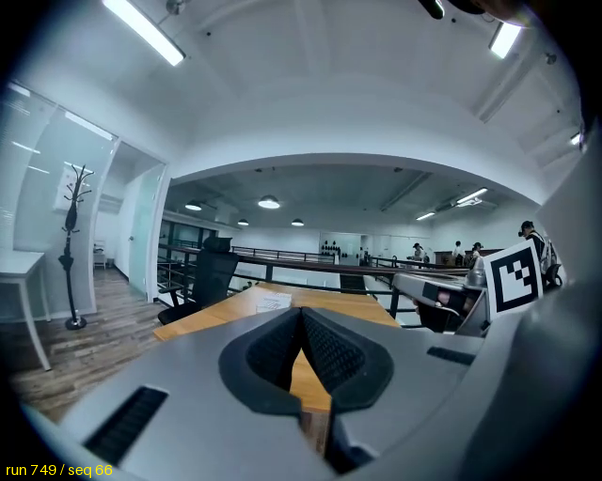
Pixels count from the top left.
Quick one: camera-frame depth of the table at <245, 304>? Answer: 2.6 feet
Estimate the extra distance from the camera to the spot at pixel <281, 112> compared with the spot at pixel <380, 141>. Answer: 1.1 feet
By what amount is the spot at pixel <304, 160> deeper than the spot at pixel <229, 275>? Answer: 1.1 feet
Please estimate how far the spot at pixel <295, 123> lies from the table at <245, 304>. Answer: 7.2 feet
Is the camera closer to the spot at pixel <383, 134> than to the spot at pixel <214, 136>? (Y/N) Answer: Y
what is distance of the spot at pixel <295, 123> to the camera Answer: 5.4 feet
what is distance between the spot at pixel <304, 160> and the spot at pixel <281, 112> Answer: 3.3 feet
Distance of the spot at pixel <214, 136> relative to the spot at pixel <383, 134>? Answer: 8.8 feet
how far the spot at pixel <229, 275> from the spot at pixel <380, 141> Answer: 7.6 feet
